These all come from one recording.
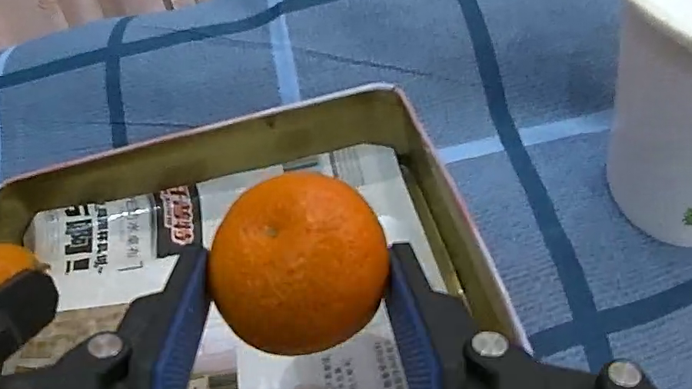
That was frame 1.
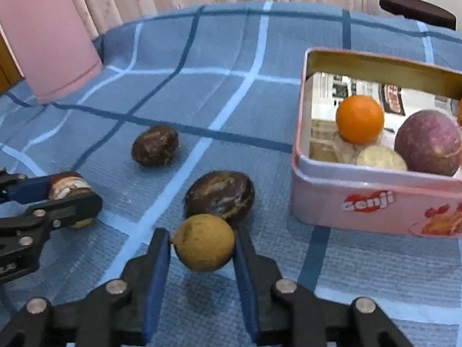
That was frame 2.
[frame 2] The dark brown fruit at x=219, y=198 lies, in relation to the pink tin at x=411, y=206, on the left side of it in the image.
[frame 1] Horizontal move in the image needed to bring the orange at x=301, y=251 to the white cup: right.
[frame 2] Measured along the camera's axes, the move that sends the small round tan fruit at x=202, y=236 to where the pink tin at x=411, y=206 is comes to 108 mm right, 9 mm up and 3 mm back.
